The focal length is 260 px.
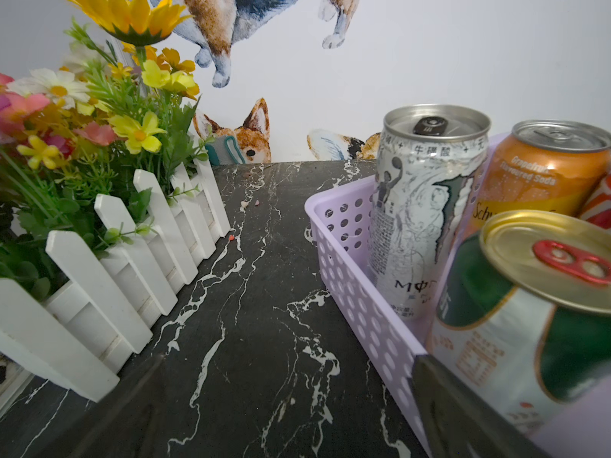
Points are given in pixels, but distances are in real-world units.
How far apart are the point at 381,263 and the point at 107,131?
20.5cm

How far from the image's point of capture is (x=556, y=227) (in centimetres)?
12.2

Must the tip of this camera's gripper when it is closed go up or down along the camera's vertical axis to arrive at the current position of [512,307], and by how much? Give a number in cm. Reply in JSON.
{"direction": "up", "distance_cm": 2.0}

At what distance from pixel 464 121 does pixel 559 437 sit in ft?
0.584

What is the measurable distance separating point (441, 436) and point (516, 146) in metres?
0.194

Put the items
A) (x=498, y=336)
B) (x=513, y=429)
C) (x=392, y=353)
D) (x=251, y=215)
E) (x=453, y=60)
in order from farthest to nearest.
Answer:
(x=453, y=60) → (x=251, y=215) → (x=392, y=353) → (x=498, y=336) → (x=513, y=429)

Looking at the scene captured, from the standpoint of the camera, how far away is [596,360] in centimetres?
9.6

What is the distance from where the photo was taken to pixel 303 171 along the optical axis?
0.437 meters

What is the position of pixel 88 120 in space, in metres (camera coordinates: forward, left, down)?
(0.163, 0.146, -0.069)

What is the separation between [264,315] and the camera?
23.2 centimetres

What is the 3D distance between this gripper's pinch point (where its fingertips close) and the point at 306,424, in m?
0.102

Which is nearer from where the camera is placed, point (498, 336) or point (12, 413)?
point (498, 336)

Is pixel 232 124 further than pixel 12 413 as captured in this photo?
Yes

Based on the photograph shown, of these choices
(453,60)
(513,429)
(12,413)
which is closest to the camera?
(513,429)

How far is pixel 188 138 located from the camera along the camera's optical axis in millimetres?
216

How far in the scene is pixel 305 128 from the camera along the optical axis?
0.458m

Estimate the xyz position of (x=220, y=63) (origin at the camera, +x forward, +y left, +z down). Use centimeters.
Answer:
(41.0, 14.0, -25.5)

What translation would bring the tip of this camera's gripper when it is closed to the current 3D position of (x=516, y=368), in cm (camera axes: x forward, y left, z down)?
(1.4, -9.0, 0.5)

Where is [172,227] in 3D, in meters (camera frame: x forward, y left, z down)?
(0.232, 0.125, -0.002)

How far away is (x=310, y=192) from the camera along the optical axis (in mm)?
384

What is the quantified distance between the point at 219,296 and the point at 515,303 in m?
0.226

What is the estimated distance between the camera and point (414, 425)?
0.518 ft

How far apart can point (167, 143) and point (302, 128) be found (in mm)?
306

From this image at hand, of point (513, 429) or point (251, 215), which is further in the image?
point (251, 215)

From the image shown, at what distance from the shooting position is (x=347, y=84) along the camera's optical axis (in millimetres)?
411

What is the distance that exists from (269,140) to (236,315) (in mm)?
334

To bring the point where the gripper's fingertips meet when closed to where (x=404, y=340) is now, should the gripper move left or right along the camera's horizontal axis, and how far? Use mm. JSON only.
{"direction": "right", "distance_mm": 50}
